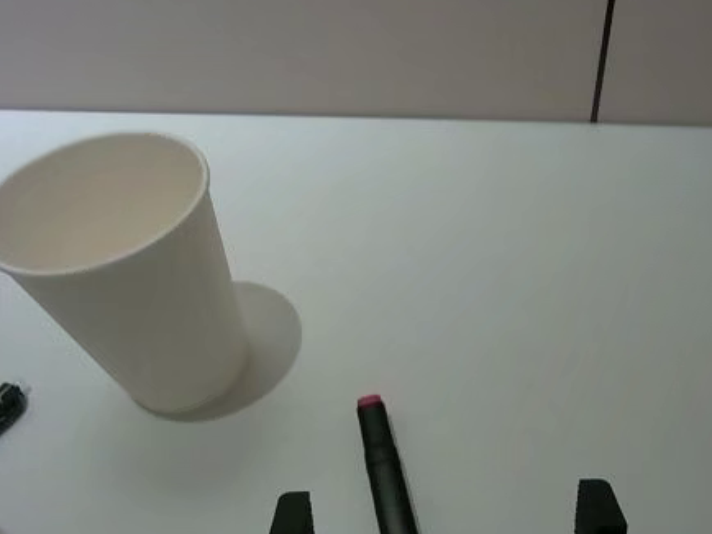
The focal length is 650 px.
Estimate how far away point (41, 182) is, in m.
0.269
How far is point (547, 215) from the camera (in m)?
0.393
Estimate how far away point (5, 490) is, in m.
0.291
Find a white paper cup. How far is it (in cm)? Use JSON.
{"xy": [120, 274], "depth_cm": 22.8}
